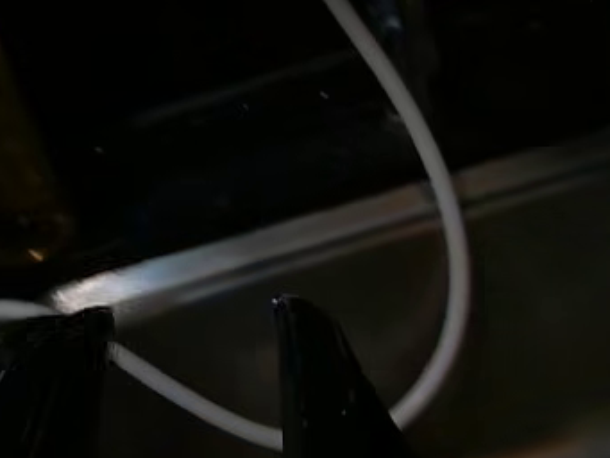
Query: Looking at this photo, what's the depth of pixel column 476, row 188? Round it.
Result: 0.43 meters.
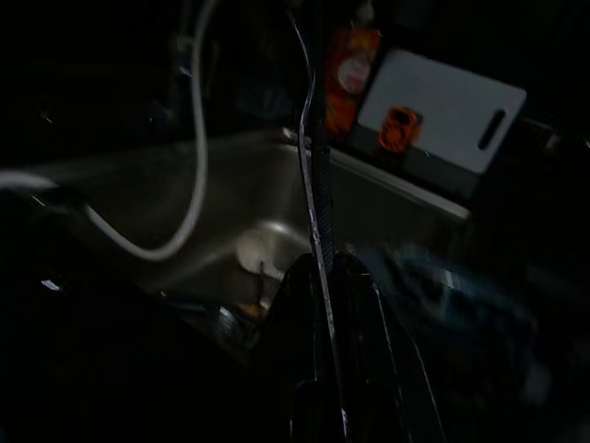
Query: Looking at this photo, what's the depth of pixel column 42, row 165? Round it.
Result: 0.34 meters.
